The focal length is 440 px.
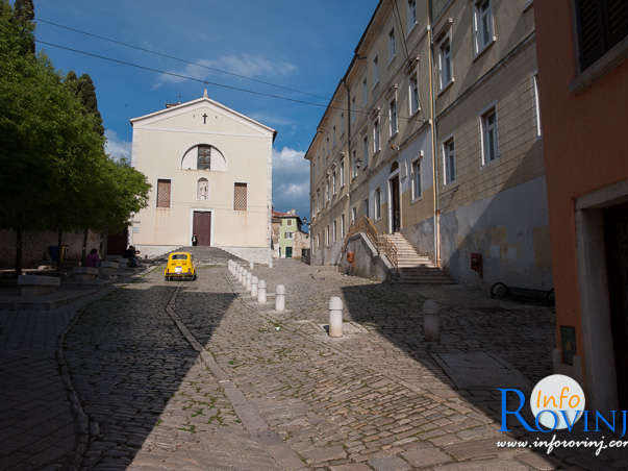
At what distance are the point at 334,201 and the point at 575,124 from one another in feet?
101

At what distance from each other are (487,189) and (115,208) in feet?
70.5

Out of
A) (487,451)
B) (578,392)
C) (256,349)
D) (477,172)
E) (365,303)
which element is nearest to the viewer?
(487,451)

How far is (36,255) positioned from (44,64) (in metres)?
15.1

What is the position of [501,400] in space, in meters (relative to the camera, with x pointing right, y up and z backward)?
(2.03, -1.79, -4.85)

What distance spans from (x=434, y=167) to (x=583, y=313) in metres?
14.4

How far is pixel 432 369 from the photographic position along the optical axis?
6117mm

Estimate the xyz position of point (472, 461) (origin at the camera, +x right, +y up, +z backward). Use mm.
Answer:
(1238, -1765, -3496)

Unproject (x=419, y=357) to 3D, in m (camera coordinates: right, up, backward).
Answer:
(1.59, -1.85, -6.73)

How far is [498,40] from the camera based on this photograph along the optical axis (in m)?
13.9

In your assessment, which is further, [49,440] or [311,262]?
[311,262]

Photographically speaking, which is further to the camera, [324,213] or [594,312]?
[324,213]

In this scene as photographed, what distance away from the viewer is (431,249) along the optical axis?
1827 centimetres

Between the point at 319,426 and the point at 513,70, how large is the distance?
12456 millimetres

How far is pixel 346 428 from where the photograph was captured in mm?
4380

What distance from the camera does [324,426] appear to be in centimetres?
447

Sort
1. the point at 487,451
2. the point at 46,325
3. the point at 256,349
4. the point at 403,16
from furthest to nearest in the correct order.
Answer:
the point at 403,16
the point at 46,325
the point at 256,349
the point at 487,451

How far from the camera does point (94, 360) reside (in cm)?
682

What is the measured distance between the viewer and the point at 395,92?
22.4 meters

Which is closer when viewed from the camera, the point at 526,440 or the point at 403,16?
the point at 526,440

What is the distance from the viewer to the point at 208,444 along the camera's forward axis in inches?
158

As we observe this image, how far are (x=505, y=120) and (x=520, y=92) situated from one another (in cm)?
93

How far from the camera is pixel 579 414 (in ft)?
13.9
